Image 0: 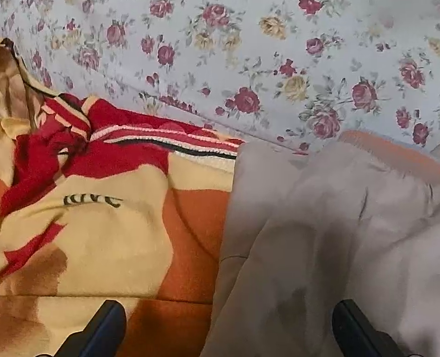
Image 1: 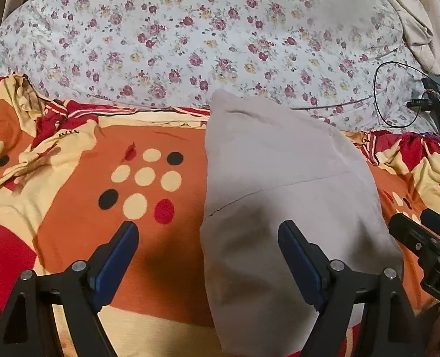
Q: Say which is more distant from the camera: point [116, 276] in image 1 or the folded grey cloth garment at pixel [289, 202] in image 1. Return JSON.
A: {"value": "folded grey cloth garment at pixel [289, 202] in image 1"}
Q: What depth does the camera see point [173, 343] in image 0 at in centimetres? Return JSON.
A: {"value_cm": 12.6}
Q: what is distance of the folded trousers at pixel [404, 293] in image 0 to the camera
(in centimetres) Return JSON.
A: {"value_cm": 10.2}
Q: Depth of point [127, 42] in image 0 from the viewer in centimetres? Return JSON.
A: {"value_cm": 27.3}
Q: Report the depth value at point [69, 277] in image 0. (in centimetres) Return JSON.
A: {"value_cm": 14.8}
